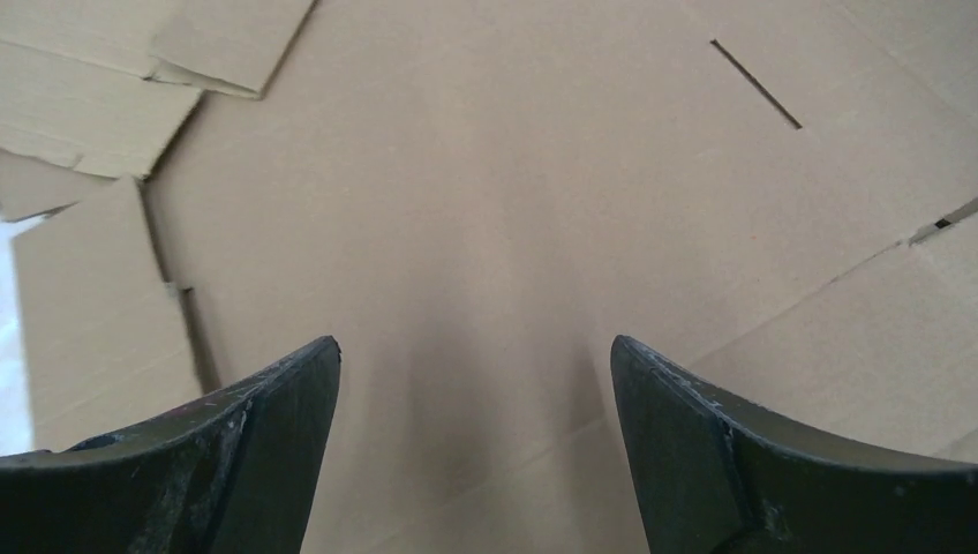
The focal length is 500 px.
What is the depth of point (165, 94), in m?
0.233
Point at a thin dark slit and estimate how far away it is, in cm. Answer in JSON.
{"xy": [752, 80], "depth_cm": 22.5}
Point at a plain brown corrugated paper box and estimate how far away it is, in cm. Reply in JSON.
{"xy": [511, 184], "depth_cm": 20.8}
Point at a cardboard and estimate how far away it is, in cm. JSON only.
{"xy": [106, 345], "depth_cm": 18.4}
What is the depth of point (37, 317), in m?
0.193
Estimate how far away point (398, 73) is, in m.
0.237
